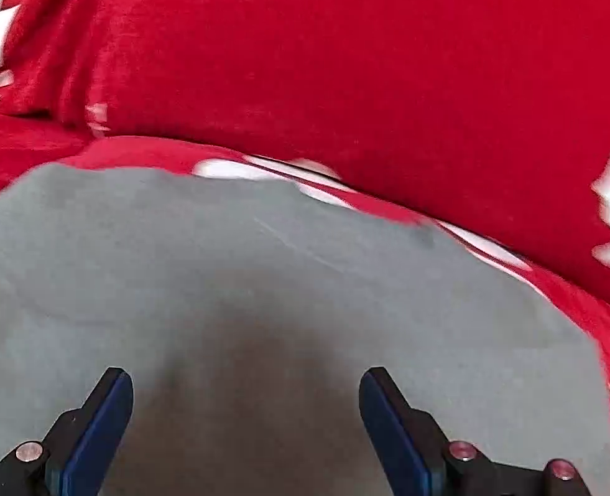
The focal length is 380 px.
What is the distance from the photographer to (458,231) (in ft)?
1.138

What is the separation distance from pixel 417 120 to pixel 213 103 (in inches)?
6.96

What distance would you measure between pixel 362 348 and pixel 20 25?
47.6 centimetres

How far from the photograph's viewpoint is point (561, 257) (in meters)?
0.323

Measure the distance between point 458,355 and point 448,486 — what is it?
168mm

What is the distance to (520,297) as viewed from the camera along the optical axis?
276 millimetres

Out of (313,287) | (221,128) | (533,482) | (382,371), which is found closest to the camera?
(533,482)

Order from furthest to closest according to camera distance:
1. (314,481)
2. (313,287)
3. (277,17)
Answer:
(277,17) → (313,287) → (314,481)

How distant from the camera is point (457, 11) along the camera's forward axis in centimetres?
23.4

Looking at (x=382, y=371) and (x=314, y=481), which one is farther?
(x=314, y=481)

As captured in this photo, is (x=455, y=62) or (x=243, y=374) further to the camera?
(x=455, y=62)

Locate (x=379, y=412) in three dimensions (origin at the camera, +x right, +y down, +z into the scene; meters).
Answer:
(0.022, 0.045, 0.099)

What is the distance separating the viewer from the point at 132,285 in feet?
0.664

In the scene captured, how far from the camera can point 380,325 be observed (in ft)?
0.742

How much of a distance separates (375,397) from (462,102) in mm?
247

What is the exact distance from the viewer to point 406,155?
1.007 ft

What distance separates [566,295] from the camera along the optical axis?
32.6 centimetres

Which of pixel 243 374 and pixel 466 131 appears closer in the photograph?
pixel 243 374

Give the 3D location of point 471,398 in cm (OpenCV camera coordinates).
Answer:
(10.1, 8.5, 19.7)

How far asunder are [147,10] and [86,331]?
28.7cm

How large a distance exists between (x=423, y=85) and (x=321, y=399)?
0.762ft

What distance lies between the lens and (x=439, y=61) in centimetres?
25.4

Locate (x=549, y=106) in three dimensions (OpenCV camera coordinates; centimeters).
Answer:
(20.1, -11.5, 24.7)
